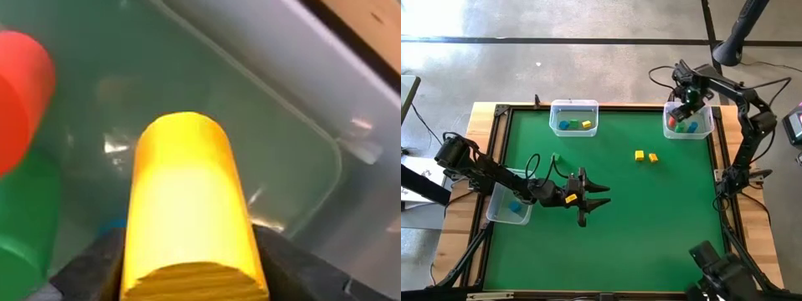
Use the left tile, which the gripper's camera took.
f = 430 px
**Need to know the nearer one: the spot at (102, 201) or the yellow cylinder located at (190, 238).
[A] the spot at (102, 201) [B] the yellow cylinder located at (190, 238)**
[B] the yellow cylinder located at (190, 238)

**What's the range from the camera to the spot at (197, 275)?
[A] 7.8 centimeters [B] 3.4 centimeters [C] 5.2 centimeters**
[A] 7.8 centimeters

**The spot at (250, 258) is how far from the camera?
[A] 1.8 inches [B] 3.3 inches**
[B] 3.3 inches

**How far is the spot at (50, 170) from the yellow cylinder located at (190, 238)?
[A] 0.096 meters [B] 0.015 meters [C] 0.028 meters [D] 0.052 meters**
[A] 0.096 meters

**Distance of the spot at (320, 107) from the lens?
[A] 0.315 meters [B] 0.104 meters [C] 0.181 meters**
[C] 0.181 meters

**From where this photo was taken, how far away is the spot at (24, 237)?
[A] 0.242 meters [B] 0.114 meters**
[B] 0.114 meters

